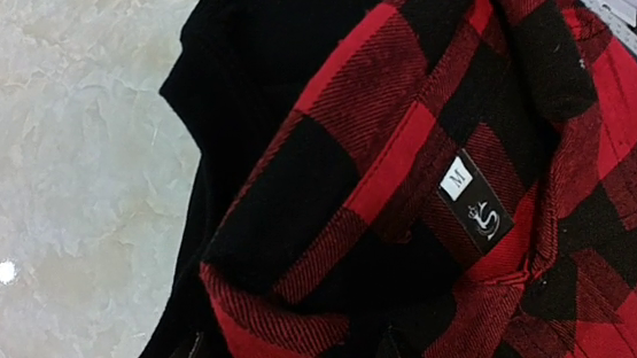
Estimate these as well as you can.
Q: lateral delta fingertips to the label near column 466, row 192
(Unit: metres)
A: 0.054 m to the right.
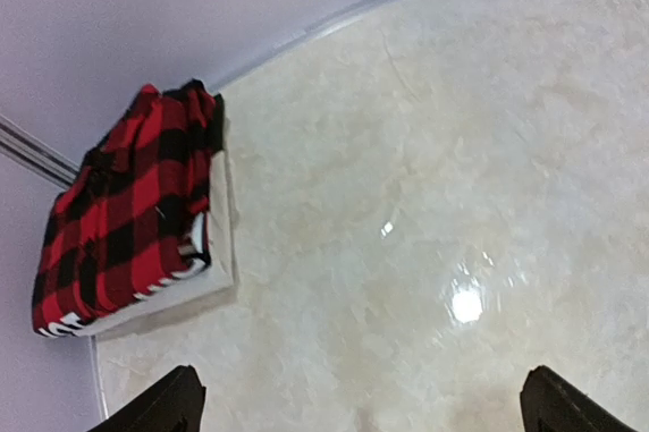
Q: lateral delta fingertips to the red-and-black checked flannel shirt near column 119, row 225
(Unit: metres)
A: 0.210 m to the left.
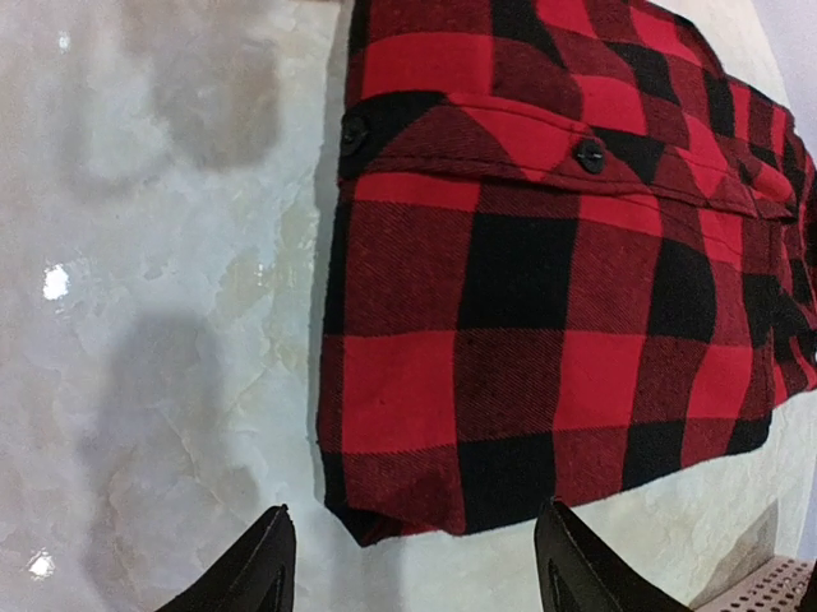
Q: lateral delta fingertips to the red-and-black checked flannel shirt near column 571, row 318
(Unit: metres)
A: 0.056 m to the right.
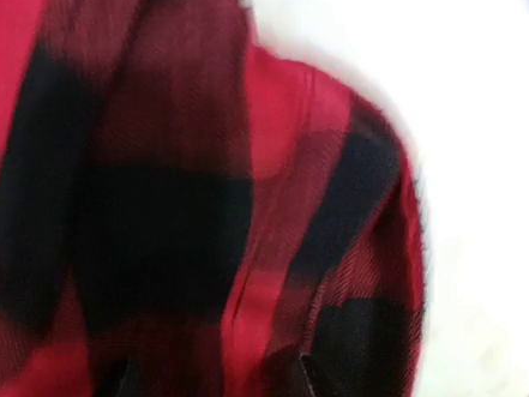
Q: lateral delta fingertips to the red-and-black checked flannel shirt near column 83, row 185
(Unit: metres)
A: 0.031 m to the left.
